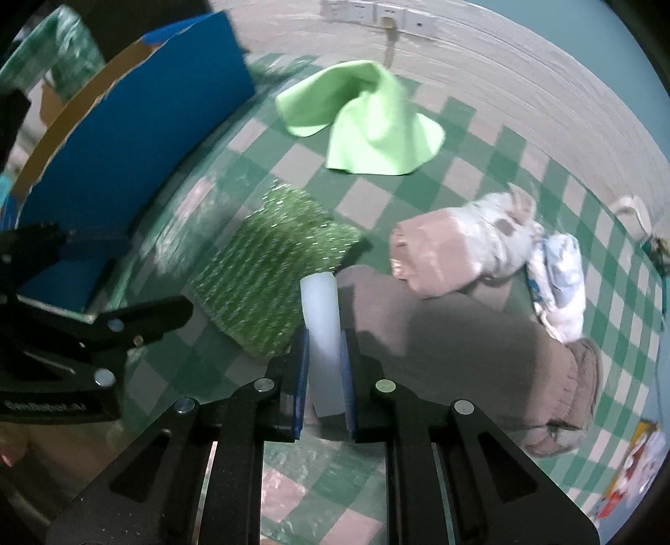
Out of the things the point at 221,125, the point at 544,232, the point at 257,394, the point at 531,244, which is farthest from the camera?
the point at 221,125

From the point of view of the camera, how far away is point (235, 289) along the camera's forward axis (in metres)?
0.16

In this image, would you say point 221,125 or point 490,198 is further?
point 221,125

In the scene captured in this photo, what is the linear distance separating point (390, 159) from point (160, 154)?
0.653 ft

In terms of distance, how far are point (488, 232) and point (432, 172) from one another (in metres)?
0.08

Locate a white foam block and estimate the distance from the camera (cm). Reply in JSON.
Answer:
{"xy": [320, 336], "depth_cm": 12.0}

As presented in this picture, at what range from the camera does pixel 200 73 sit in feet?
0.52

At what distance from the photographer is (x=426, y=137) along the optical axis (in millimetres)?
185

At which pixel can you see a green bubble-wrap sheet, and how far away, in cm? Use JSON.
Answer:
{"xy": [272, 268], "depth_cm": 16.0}

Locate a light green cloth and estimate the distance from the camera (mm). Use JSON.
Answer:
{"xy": [369, 122], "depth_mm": 177}

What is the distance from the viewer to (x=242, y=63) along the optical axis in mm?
185

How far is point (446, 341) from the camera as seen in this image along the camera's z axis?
0.407 feet

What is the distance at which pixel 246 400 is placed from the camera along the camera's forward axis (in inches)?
2.72

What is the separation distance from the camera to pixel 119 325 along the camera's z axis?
77 millimetres

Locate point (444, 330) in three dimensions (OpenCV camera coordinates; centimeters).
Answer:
(6.4, 3.1, 12.6)

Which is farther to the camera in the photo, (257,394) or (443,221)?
(443,221)

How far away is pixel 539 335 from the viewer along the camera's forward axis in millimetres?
108

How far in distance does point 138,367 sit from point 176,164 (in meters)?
0.18

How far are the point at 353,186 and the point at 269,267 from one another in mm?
88

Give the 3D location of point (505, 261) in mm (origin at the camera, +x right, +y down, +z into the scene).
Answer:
(108, -6, 128)
